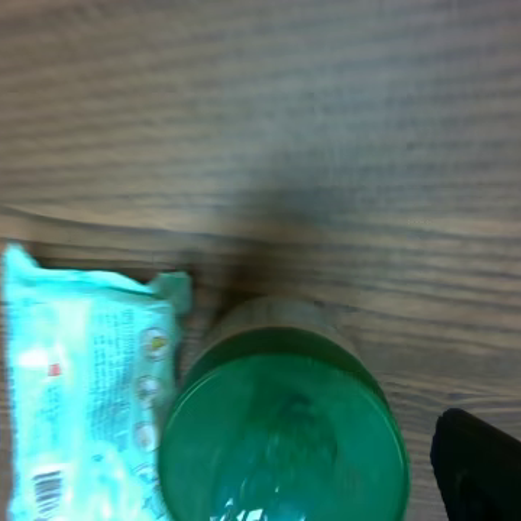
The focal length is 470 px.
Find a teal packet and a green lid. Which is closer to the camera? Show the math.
Teal packet: at (94, 332), depth ≈ 18.1 cm
Green lid: at (284, 449), depth ≈ 11.0 cm
Depths: 11.0 < 18.1
Closer to the camera: green lid
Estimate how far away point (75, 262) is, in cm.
20.9
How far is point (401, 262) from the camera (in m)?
0.191
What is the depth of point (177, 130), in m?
0.198
